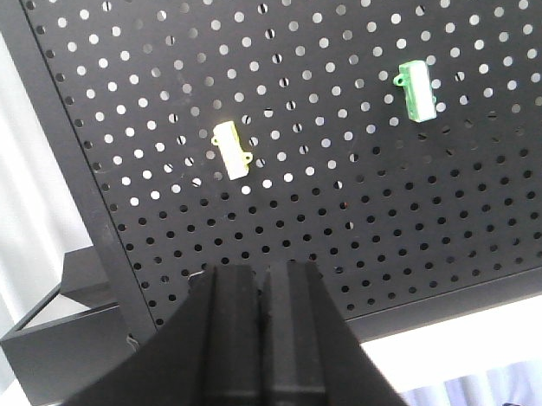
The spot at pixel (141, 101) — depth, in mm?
280
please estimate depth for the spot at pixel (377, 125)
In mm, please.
285
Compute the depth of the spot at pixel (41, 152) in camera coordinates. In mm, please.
847
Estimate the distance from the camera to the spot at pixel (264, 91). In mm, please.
280
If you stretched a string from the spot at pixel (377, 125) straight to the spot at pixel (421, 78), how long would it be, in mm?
40
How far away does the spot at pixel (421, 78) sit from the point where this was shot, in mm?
262
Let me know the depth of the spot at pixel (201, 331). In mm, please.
80
